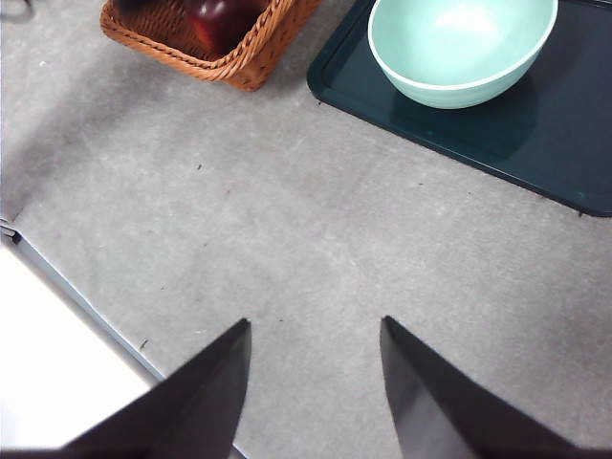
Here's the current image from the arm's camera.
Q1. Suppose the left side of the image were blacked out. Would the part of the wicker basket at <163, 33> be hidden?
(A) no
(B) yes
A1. (B) yes

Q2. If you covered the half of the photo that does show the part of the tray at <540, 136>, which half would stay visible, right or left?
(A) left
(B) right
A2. (A) left

